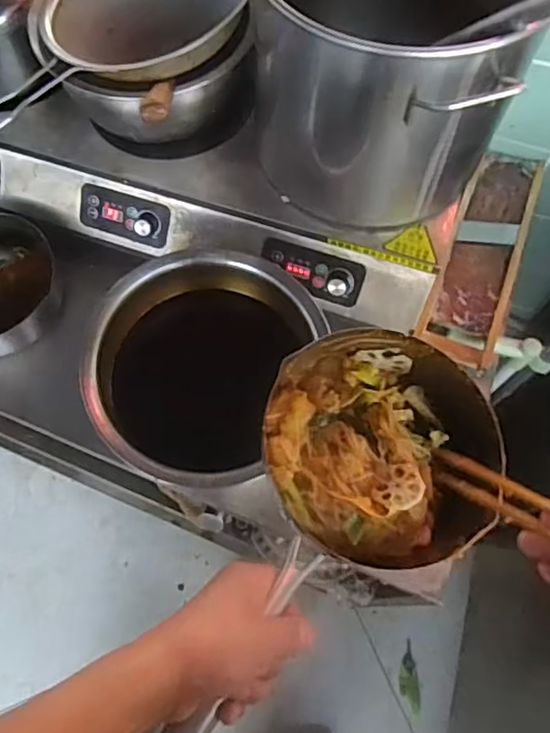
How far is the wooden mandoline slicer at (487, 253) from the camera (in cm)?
89.0
